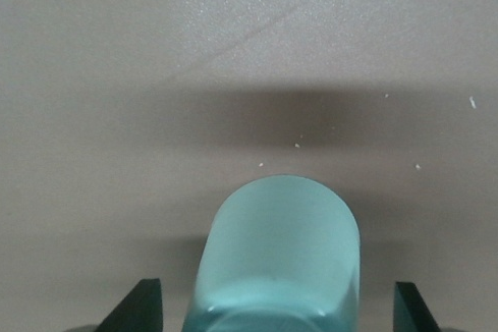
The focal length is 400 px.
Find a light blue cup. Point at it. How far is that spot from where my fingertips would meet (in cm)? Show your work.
Where the fingertips would meet: pixel (282, 291), depth ≈ 16.4 cm
Light blue cup: pixel (270, 325), depth ≈ 11.7 cm
Ahead = object depth − fingertip depth = 11.7 − 16.4 = -4.7 cm
Right of the fingertips ≈ 0.0 cm
Down from the fingertips ≈ -0.7 cm
Total distance = √(ahead² + right² + down²) = √((-4.7)² + 0.0² + (-0.7)²) = 4.8 cm
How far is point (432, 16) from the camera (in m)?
0.175
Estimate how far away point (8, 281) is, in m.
0.209
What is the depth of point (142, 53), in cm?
18.1
